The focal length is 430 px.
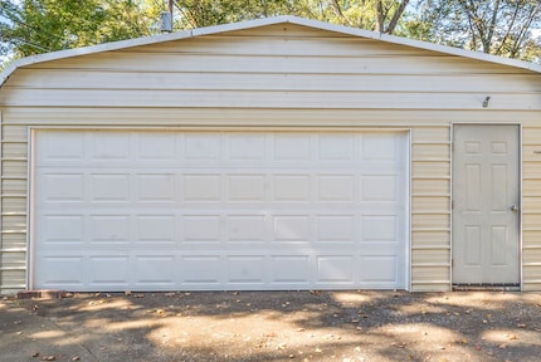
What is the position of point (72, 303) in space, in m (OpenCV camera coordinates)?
(-2.32, 1.42, 5.28)

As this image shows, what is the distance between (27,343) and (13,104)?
9.33ft

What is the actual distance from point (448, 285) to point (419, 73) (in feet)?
8.95

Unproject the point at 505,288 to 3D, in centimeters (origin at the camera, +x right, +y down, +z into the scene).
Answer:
(299, 136, 559)

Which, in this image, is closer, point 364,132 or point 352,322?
point 352,322

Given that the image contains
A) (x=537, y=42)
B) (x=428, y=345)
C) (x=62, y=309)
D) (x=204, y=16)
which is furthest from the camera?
(x=204, y=16)

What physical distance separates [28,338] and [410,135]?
186 inches

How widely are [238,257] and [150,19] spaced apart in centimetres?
1364

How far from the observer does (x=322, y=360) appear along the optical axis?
370 centimetres

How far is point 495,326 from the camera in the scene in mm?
4436

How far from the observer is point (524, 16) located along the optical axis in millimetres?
11697

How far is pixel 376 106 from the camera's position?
5.44 metres

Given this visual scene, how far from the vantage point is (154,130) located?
18.0 feet

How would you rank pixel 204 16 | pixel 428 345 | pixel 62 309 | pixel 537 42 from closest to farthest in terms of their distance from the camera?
pixel 428 345, pixel 62 309, pixel 537 42, pixel 204 16

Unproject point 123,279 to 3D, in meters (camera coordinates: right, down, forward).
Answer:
(-1.84, 1.23, 5.61)

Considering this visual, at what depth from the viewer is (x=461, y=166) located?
5.52 metres

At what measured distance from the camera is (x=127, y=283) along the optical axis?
5623mm

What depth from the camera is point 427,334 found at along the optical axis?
4215mm

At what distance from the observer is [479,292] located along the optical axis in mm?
5555

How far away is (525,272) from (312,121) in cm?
334

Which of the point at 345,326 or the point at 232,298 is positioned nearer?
the point at 345,326

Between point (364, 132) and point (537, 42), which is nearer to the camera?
point (364, 132)

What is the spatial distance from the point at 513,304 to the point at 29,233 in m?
5.84
